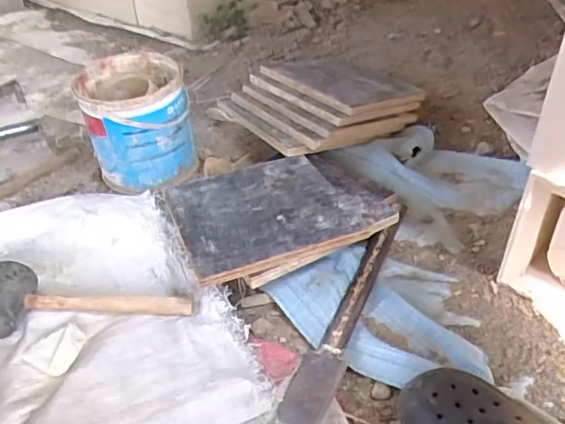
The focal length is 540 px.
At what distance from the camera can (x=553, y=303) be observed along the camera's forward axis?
728mm

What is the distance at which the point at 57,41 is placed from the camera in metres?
1.382

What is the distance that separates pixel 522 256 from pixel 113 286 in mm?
580

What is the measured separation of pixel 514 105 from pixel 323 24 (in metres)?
0.577

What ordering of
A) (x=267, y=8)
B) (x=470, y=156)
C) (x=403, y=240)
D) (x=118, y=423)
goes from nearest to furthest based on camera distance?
(x=118, y=423)
(x=403, y=240)
(x=470, y=156)
(x=267, y=8)

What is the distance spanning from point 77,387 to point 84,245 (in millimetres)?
255

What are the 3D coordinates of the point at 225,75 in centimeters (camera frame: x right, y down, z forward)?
(-13.1, -31.4, 125.7)

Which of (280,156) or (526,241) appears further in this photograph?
(280,156)

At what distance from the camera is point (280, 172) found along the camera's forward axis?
0.883m

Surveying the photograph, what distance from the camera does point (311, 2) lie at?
58.54 inches

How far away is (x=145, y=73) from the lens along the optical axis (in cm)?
94.2

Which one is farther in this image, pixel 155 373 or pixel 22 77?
pixel 22 77

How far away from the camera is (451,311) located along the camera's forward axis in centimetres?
72.9

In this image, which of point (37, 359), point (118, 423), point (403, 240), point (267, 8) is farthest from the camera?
point (267, 8)

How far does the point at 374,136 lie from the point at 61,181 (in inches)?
22.27

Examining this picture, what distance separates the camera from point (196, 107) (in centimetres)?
115.1

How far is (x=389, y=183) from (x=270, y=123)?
9.40 inches

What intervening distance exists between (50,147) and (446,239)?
728mm

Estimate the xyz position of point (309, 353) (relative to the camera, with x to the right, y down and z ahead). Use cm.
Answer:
(3.5, 18.3, 70.1)

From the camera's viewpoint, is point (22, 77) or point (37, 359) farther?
point (22, 77)

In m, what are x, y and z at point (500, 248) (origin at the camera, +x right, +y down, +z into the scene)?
(0.334, 0.056, 0.816)

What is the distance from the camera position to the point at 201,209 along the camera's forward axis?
2.648 feet

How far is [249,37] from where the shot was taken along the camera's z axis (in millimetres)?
1355
